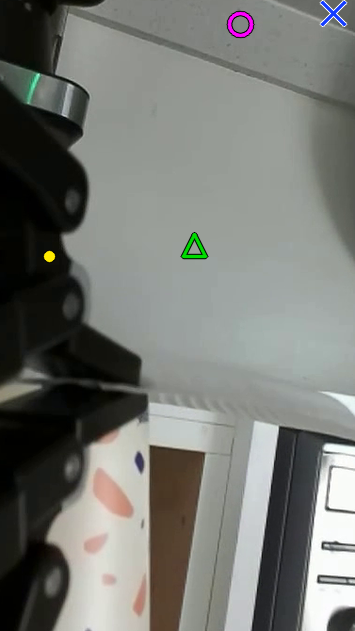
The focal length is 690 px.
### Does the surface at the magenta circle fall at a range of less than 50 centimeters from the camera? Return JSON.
{"result": false}

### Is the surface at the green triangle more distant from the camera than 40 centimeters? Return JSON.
{"result": true}

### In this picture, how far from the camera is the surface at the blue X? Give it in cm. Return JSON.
{"result_cm": 86}

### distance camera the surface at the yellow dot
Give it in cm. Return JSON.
{"result_cm": 13}

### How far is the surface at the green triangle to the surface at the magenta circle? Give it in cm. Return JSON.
{"result_cm": 29}

